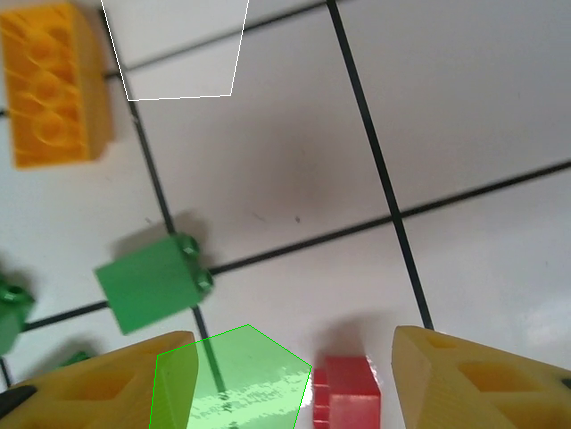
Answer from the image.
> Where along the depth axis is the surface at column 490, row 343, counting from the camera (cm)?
15.7
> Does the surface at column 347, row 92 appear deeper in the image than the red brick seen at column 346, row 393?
Yes.
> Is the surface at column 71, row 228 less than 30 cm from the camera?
Yes.
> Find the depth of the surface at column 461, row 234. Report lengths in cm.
15.6
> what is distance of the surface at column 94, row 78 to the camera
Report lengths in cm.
14.9
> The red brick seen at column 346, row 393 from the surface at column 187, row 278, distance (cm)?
7.7
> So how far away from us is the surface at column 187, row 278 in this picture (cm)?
14.7
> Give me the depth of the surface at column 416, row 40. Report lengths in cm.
15.4
